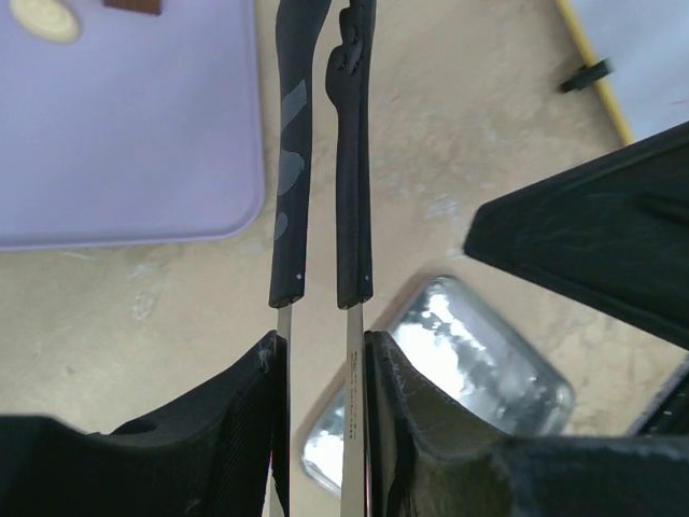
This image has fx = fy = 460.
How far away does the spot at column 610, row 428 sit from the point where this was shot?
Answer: 423 mm
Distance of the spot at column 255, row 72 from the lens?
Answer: 335 mm
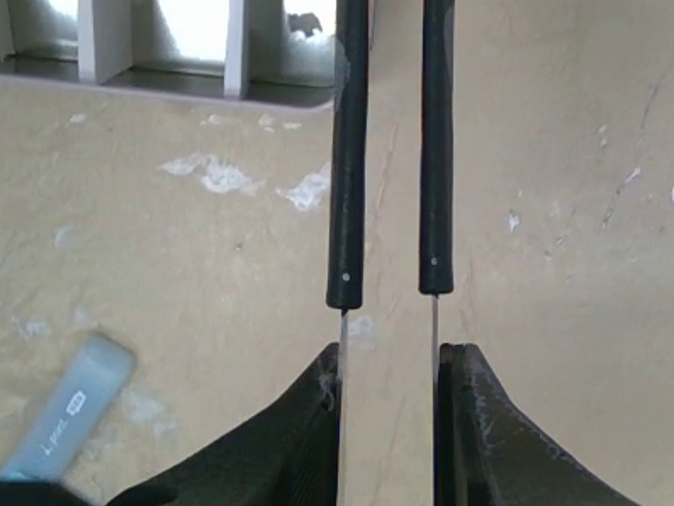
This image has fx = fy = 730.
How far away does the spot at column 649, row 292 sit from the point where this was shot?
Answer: 316 mm
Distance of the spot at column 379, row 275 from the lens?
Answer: 325 mm
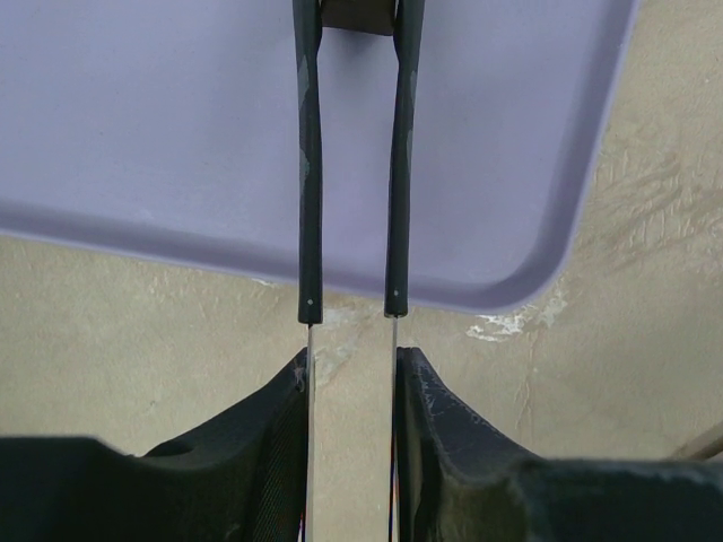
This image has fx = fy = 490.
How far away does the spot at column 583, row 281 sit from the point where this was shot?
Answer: 206 mm
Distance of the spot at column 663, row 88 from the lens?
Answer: 189 mm
